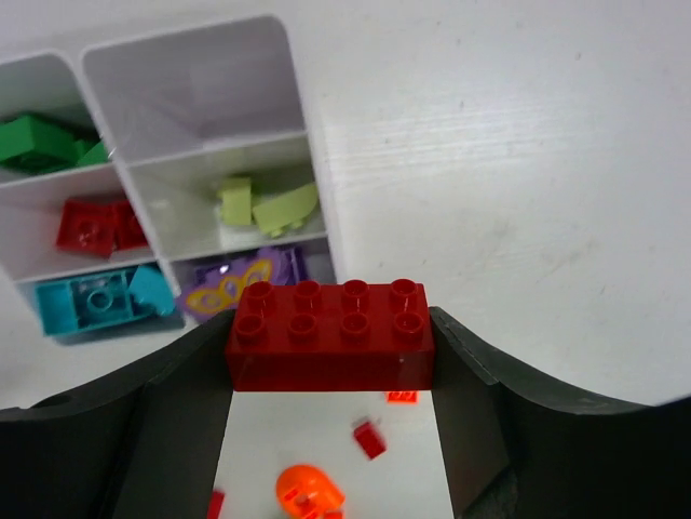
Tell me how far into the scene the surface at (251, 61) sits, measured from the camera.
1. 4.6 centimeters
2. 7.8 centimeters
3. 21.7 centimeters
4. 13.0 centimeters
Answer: 3
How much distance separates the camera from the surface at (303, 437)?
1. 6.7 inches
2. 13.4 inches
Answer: 2
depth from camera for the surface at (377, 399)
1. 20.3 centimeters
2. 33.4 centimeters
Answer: 2
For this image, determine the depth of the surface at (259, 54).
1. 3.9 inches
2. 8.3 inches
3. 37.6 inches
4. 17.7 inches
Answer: 2
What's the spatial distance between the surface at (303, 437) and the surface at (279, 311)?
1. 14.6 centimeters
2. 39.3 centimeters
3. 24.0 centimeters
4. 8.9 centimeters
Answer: 3
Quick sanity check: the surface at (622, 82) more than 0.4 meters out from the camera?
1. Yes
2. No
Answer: 2
